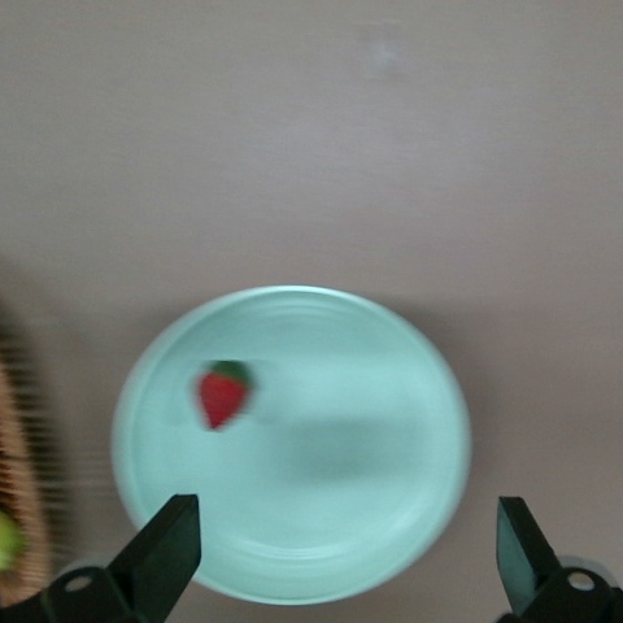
need width of the strawberry at [226, 382]
A. 5.9 cm B. 1.3 cm C. 12.8 cm D. 2.7 cm
Answer:
D
Find the depth of the pale mint-green plate at [332, 483].
A. 137.1 cm B. 31.9 cm C. 66.1 cm D. 284.2 cm
Answer:
B
From the camera, how far is the strawberry at [226, 382]?
A. 27.6 cm B. 15.0 cm
Answer:
A
